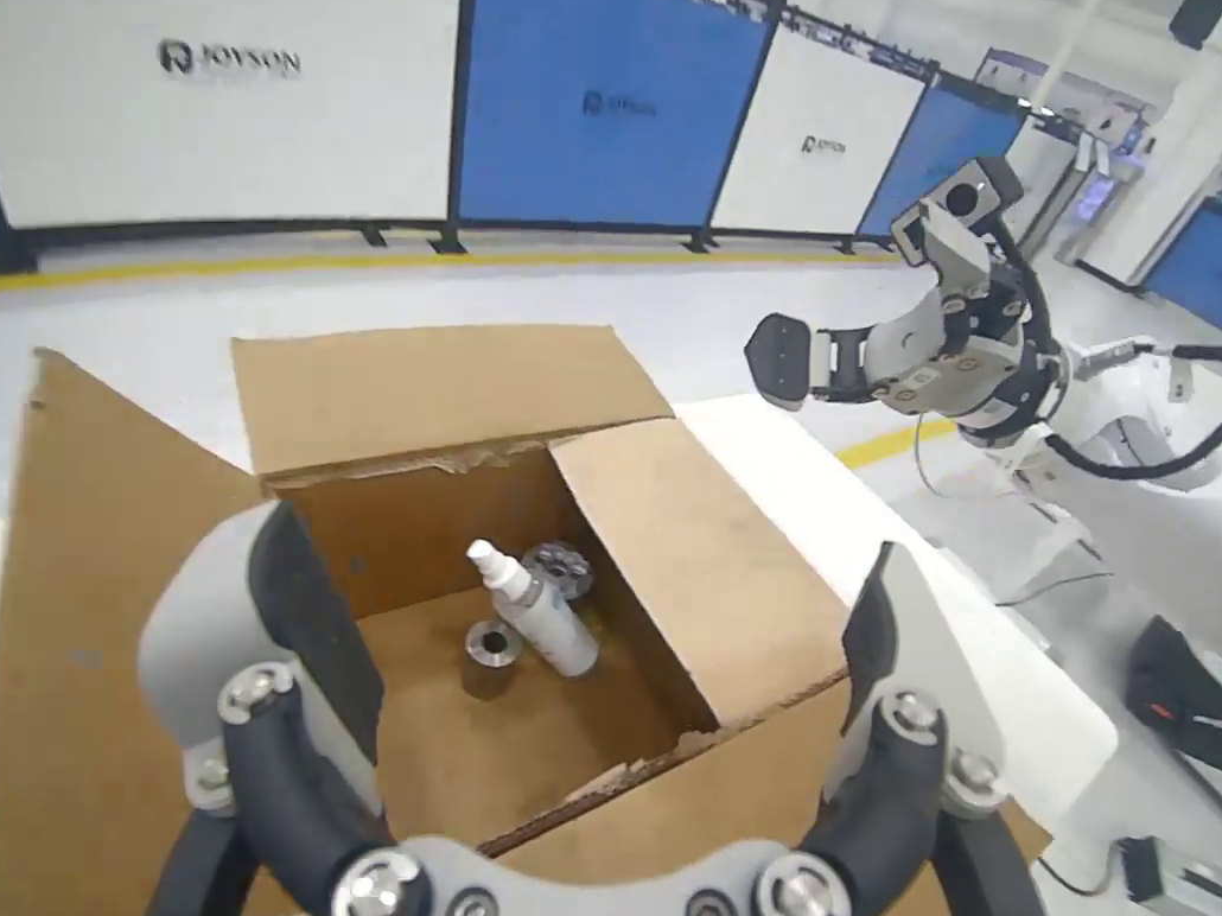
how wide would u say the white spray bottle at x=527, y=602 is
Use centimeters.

I'd put it at 3.9 cm.

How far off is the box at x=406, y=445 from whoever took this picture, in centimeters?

About 36.2 cm from the camera.

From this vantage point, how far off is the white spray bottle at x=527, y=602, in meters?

That's 0.384 m.

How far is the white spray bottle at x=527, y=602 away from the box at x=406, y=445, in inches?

5.1 in or so.

